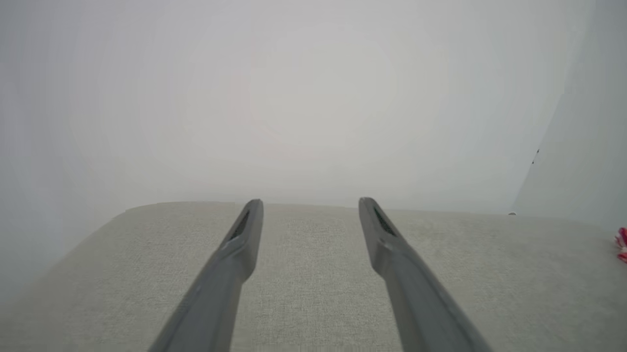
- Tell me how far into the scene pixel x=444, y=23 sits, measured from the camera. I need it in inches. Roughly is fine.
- Depth: 21 in.
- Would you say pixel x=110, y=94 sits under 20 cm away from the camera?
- no
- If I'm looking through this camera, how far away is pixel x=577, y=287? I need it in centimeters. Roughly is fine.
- It's roughly 31 cm from the lens.
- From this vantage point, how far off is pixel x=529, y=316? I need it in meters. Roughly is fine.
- About 0.26 m.
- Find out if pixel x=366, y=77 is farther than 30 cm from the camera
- yes
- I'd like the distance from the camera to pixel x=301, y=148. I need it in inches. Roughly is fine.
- Its depth is about 24 in.
